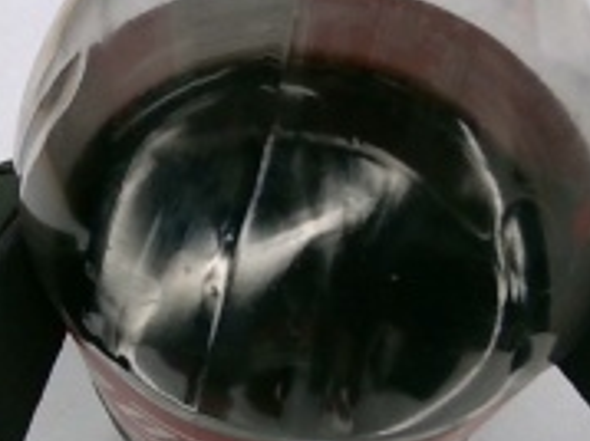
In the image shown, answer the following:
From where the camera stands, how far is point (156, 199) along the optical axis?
0.227ft

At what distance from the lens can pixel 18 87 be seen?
8.00 inches

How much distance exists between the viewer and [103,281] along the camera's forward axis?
7.2cm

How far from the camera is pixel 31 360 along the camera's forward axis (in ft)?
0.283

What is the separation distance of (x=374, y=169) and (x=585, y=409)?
0.414 ft

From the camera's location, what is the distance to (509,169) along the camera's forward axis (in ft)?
0.231

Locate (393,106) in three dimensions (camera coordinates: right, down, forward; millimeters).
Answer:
(9, -11, 66)

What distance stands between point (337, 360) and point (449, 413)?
0.046 feet

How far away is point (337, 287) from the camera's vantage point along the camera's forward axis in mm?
69

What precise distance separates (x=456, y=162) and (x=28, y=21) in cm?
18.6

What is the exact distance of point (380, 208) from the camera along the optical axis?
0.222 ft

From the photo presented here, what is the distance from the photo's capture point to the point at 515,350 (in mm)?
76

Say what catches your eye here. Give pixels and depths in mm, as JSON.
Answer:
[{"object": "bottle", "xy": [314, 245], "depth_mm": 68}]

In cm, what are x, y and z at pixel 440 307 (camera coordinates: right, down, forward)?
(1.4, 0.8, 7.1)
